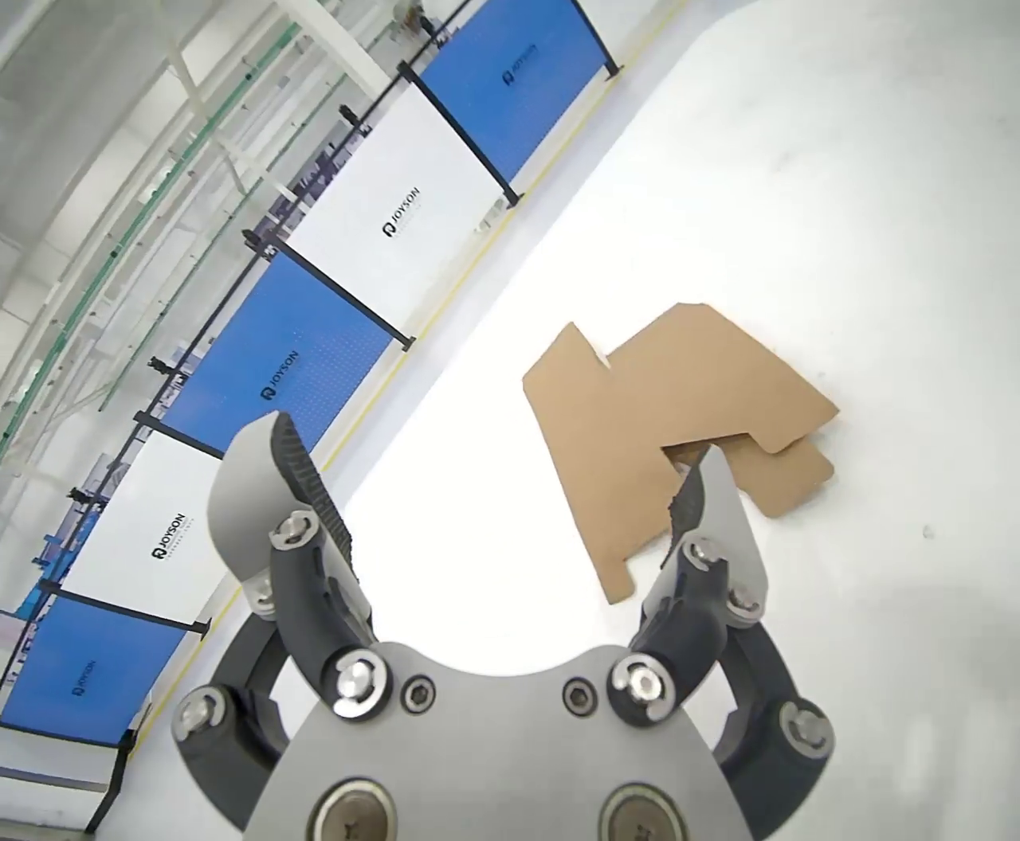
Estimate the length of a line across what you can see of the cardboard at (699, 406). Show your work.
True size ≈ 15.9 cm
Opposite edges: (560, 481), (783, 362)
Size in pixels = √((783 − 560)² + (481 − 362)²) = 253 px
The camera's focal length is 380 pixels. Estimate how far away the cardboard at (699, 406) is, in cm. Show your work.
Depth = focal length × true size ÷ size in pixels = 380 × 15.9 ÷ 253 = 23.9 cm
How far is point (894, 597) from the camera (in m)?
0.139
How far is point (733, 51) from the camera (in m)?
0.454
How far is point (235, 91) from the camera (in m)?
4.478
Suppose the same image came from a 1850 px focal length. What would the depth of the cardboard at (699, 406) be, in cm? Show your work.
Depth = focal length × true size ÷ size in pixels = 1850 × 15.9 ÷ 253 = 116.3 cm
